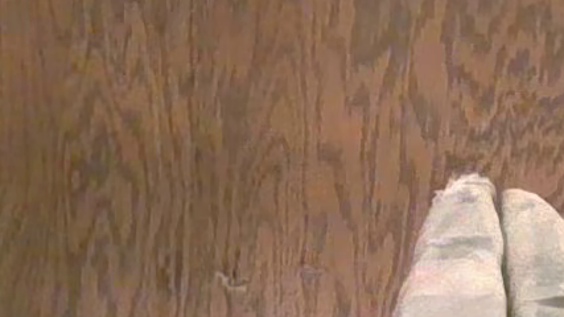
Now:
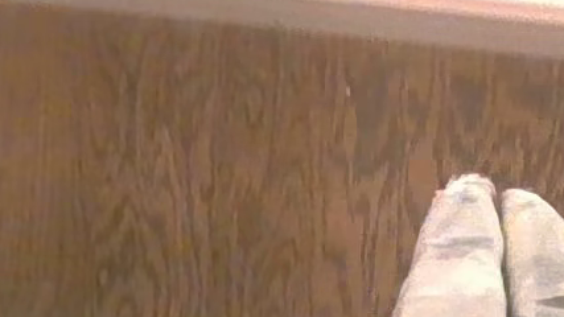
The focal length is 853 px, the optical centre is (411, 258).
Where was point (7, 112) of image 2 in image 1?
out of view
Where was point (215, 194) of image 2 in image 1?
[196, 85]
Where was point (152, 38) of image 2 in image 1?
out of view
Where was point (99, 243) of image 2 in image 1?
[68, 142]
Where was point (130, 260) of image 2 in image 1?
[103, 161]
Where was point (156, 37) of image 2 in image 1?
out of view
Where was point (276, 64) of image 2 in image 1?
out of view
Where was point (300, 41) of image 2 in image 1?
out of view
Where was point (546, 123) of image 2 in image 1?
out of view
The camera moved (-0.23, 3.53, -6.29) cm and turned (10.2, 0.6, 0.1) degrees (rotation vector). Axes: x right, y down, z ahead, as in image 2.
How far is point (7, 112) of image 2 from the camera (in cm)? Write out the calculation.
In image 1: out of view, so can't triangulate
Depth: about 64.3 cm
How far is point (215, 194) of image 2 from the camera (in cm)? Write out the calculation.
In image 1: (196, 85)
Lens distortion: small
Corrected for the turn = (196, 85) rotated by (-10.2, -0.6, -0.1) degrees = (191, 239)
Disparity in y = 239 - 194 = 45 px
Pixels from centre = 239 - 258 = -19 px
Depth = (focal length * move down - pixels from centre * move ahead) / disparity = (853 * 3.53 - (-19) * (-6.29)) / 45 = (3011.09 - 119.51) / 45 = 2891.58 / 45 = 64.3 cm
